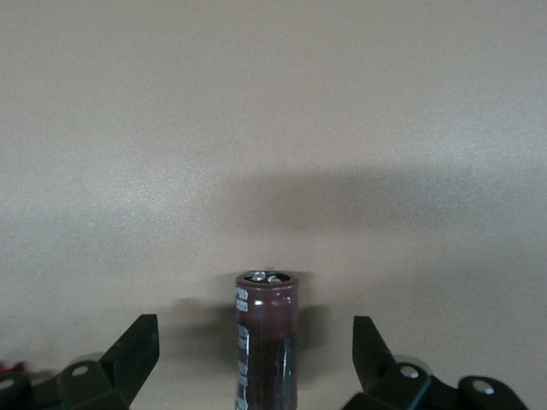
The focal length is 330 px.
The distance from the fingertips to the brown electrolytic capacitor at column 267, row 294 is 0.04 m.
